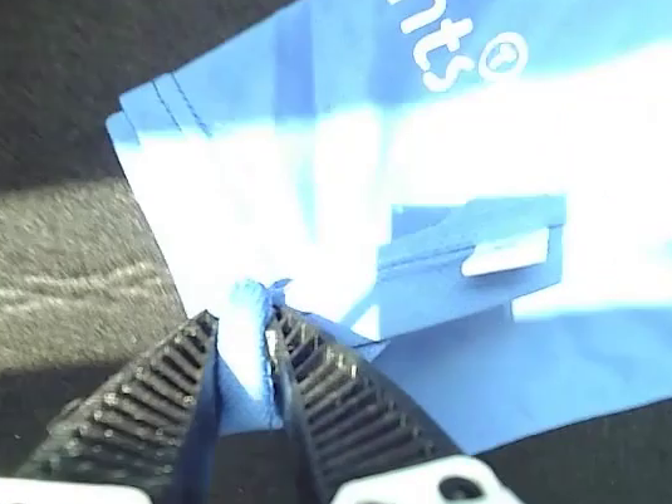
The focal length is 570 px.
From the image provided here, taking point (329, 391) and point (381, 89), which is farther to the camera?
point (381, 89)

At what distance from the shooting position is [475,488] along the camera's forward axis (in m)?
0.08

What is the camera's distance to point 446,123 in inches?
6.02

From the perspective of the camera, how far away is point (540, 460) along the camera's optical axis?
8.83 inches

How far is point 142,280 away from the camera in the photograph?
0.652 ft

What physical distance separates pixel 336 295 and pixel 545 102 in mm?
75

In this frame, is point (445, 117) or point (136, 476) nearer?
point (136, 476)

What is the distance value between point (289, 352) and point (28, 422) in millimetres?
157

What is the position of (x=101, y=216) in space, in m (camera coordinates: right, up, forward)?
(-0.080, 0.012, 0.190)

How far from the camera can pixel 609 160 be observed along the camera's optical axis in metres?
0.16

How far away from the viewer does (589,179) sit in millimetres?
156

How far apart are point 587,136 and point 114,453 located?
13.5 cm

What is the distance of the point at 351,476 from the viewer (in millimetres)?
83

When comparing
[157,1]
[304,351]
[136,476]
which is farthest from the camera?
[157,1]

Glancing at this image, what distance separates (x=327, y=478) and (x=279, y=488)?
0.16m

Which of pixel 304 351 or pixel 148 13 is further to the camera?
pixel 148 13

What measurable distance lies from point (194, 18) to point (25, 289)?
0.367 ft

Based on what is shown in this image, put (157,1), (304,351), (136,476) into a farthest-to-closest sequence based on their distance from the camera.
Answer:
(157,1) > (304,351) > (136,476)

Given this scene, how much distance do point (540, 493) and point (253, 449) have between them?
113 mm

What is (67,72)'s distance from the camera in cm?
17.1

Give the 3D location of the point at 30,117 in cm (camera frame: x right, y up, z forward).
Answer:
(-9.7, 4.3, 17.5)

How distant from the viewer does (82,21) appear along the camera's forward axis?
0.544 ft

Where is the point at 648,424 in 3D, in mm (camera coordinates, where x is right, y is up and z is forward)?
(114, -63, 218)
